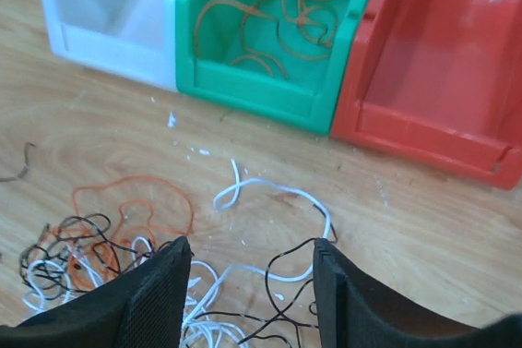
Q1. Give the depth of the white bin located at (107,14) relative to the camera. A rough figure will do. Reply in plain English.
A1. Looking through the camera, the white bin located at (107,14) is about 0.36 m away.

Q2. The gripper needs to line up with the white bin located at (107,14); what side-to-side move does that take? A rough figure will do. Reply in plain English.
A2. Relative to the jaws, the side-to-side position of the white bin located at (107,14) is 0.14 m left.

